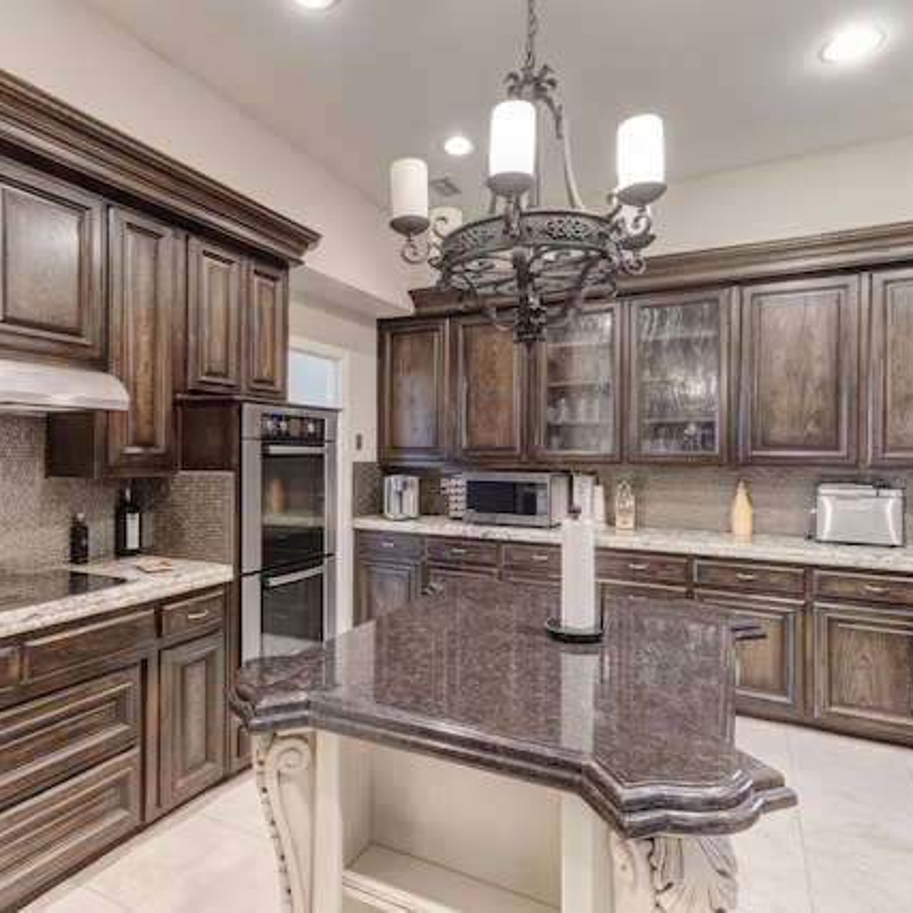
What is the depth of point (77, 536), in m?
2.76
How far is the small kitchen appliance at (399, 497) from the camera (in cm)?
459.0
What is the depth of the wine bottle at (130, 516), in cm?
294.2
